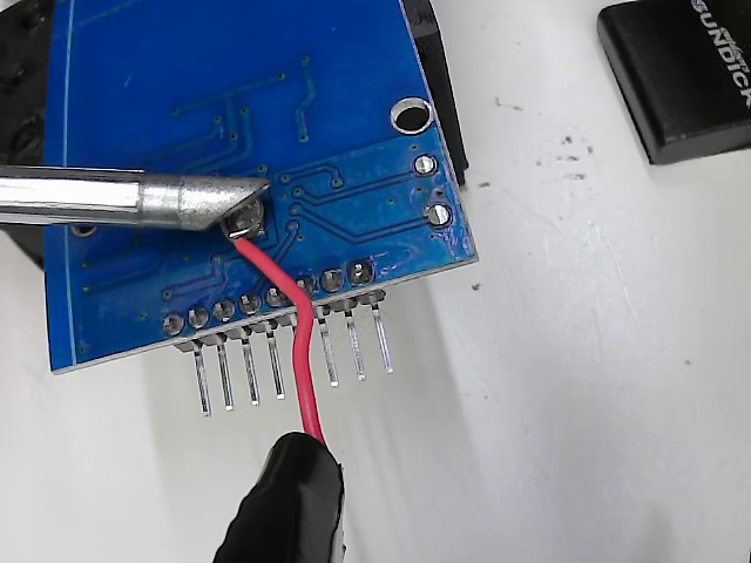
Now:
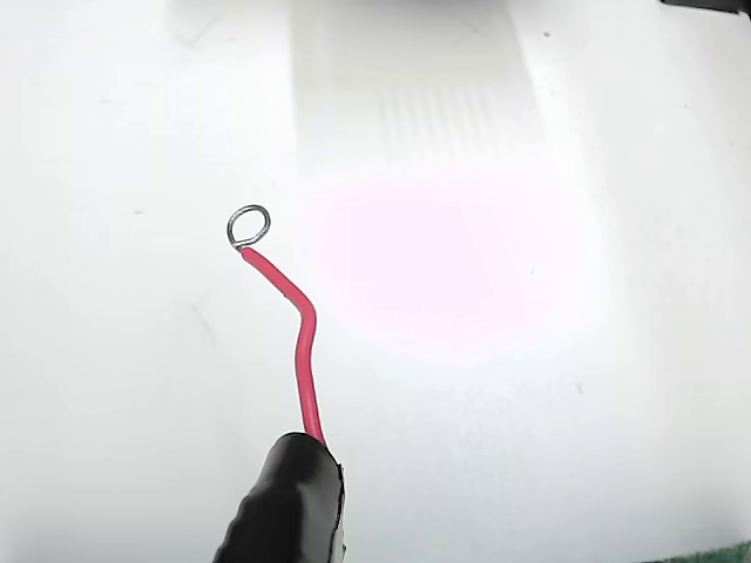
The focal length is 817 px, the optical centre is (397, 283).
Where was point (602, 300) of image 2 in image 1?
out of view
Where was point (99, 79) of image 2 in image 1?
out of view
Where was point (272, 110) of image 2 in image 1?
[136, 473]
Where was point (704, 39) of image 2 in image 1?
[735, 188]
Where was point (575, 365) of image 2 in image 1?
out of view
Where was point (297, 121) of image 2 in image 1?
[166, 488]
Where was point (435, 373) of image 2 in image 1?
out of view
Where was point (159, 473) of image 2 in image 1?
out of view
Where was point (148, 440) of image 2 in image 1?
out of view
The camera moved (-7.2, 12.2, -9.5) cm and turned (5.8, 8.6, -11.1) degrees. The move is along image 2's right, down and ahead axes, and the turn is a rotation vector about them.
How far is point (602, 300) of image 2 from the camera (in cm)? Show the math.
Same point in image 1: out of view, so can't triangulate
Depth by eye ≈ 26.4 cm
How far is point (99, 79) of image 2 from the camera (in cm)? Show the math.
Same point in image 1: out of view, so can't triangulate
Depth by eye ≈ 29.9 cm
